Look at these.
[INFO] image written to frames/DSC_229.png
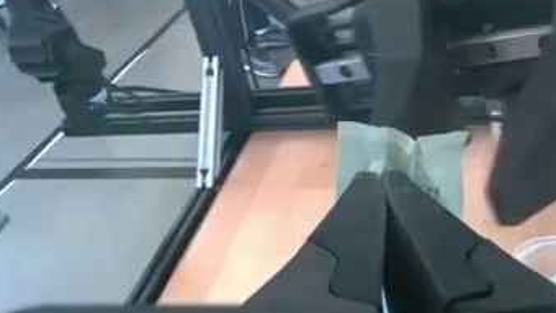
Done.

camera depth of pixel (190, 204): 58 centimetres
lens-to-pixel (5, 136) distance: 265 centimetres
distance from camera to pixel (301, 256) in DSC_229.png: 7 centimetres
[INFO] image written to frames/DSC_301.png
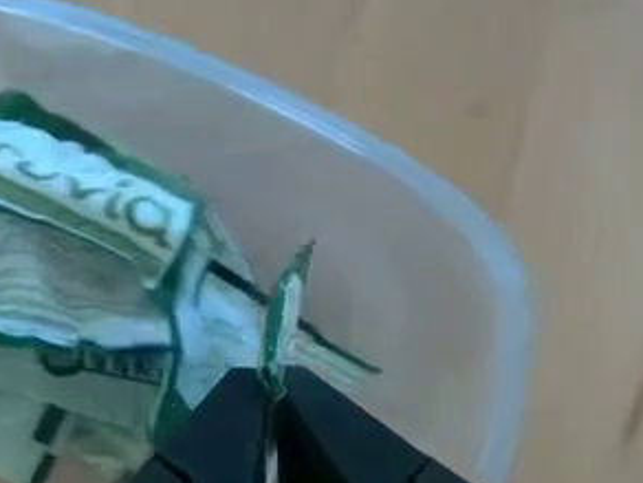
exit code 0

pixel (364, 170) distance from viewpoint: 18 centimetres
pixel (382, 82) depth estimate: 18 centimetres
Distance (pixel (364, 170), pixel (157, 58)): 6 centimetres
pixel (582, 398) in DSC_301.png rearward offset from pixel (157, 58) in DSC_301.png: 3 centimetres
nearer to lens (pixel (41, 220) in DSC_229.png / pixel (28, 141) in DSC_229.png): pixel (41, 220) in DSC_229.png
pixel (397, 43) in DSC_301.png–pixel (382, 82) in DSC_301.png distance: 1 centimetre
